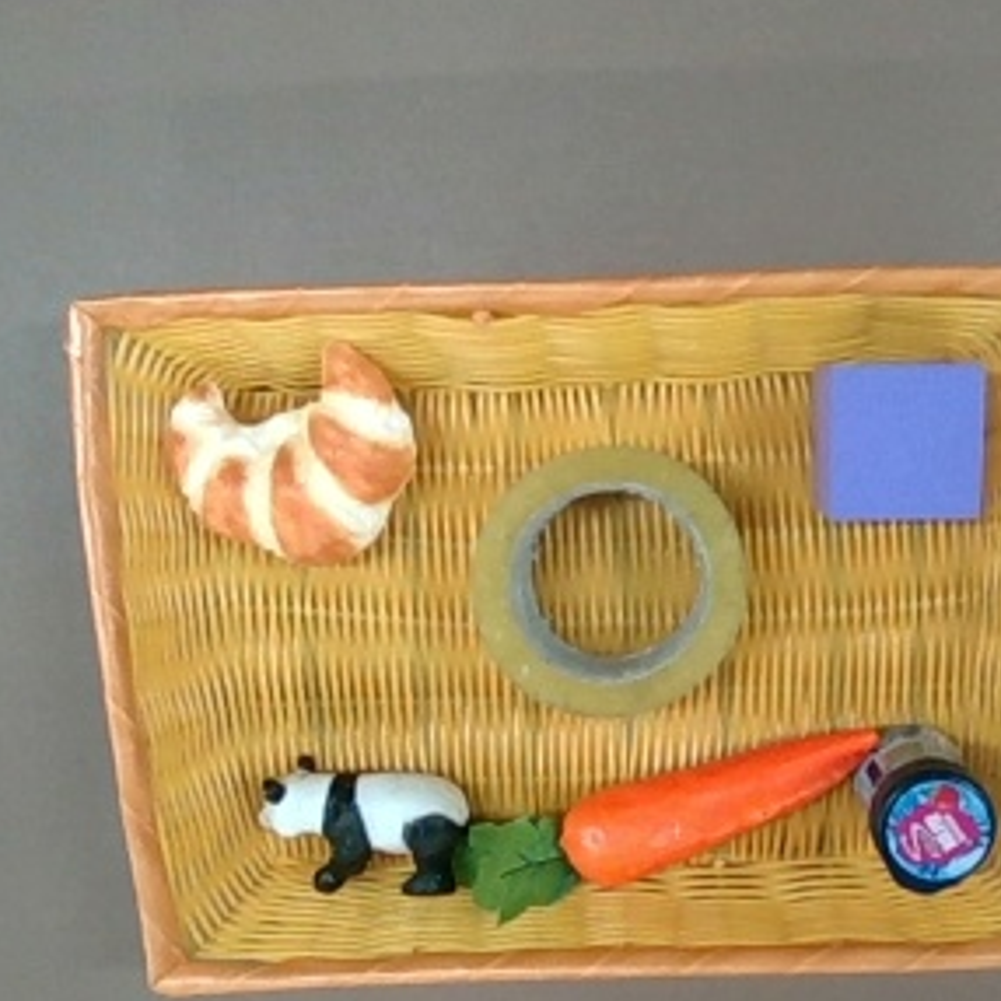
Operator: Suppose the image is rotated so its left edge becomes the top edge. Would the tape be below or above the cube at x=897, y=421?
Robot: Above.
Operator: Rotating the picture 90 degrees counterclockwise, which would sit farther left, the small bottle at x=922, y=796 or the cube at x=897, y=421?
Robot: The cube.
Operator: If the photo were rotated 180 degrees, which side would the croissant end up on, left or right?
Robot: Right.
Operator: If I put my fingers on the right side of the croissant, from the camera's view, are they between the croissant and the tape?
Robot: Yes.
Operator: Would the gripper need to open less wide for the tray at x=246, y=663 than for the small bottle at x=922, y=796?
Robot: No.
